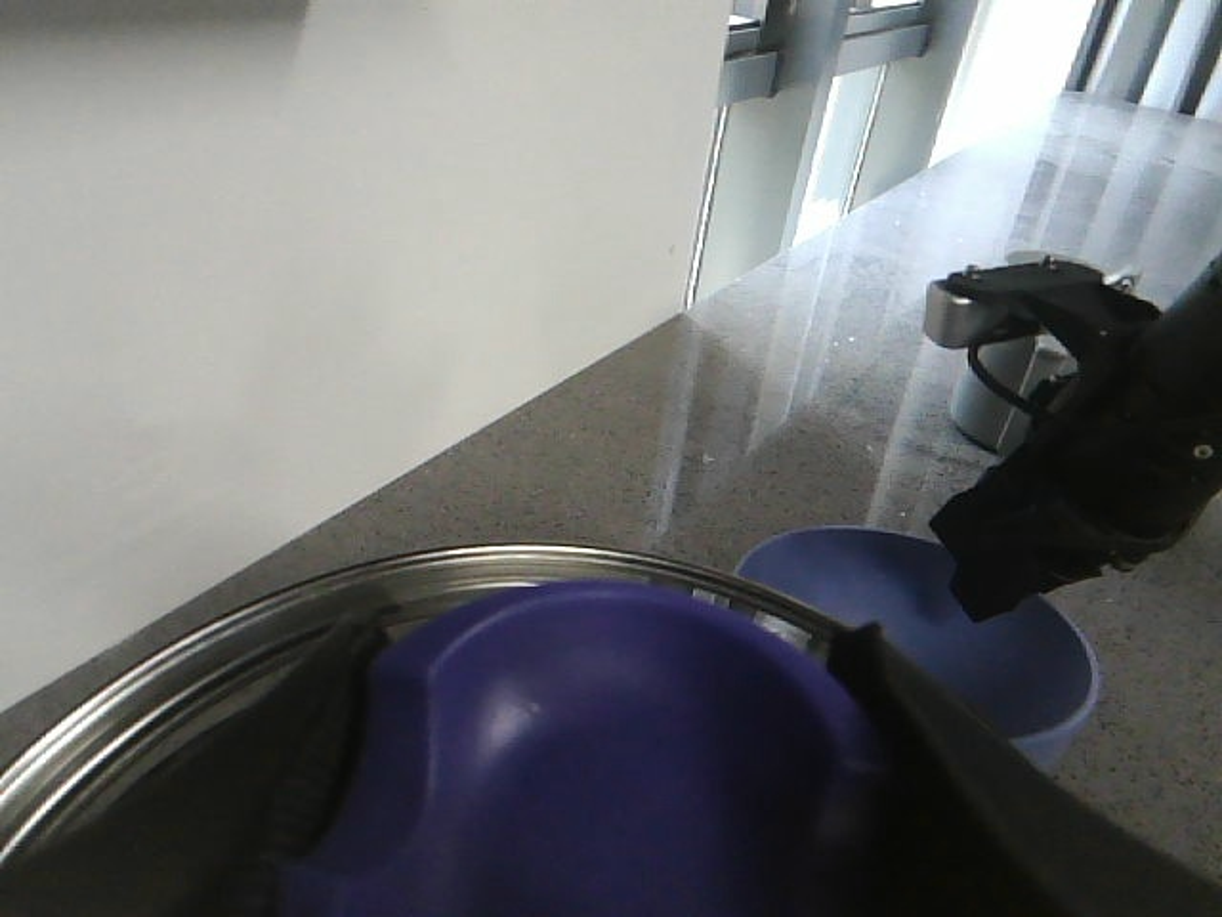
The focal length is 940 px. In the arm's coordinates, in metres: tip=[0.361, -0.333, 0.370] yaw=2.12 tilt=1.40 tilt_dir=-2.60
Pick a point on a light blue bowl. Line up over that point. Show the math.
Light blue bowl: pixel (1020, 667)
Where the gripper would land: (608, 687)
Error right in the picture ≈ 0.210 m
Error up in the picture ≈ 0.235 m
Picture right, in the arm's axes = (cos(yaw), sin(yaw)) = (cos(2.12), sin(2.12)) = (-0.522, 0.853)
Picture up, in the arm's axes = (-sin(yaw), cos(yaw)) = (-0.853, -0.522)
Move = error right · picture right + error up · picture up = 0.210 · (-0.522, 0.853) + 0.235 · (-0.853, -0.522) = (-0.310, 0.056) m
Target = tip + move = (0.361, -0.333) + (-0.310, 0.056) = (0.051, -0.277) m
Length of the move = √((-0.310)² + 0.056²) = 0.315 m
Lined up already (within 0.02 m)? 0.315 ≥ 0.02, so no
